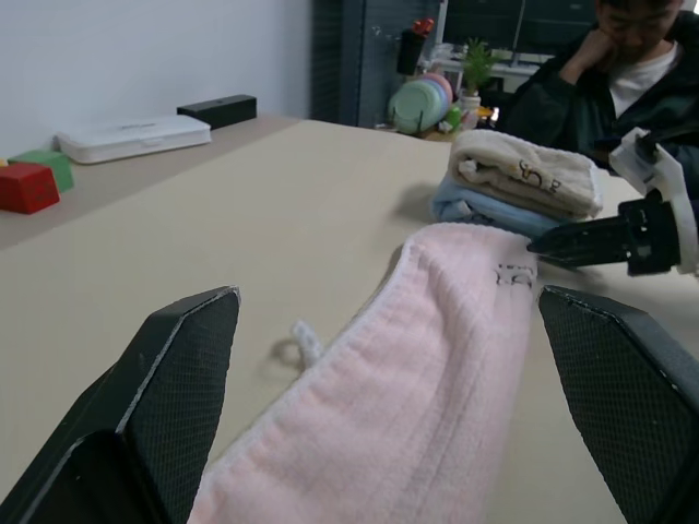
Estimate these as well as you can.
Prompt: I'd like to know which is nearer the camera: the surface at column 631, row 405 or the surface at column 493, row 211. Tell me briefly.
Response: Looks like the surface at column 631, row 405.

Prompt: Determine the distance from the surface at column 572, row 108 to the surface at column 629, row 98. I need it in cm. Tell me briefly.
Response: Close to 12.9 cm.

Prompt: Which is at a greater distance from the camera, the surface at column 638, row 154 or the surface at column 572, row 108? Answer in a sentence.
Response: The surface at column 572, row 108 is farther.

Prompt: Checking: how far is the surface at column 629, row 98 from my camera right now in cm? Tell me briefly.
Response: Looks like 100.2 cm.

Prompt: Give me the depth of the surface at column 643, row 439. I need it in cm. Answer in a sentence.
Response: I'd estimate 6.6 cm.

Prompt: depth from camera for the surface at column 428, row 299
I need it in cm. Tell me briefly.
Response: Maybe 32.8 cm.

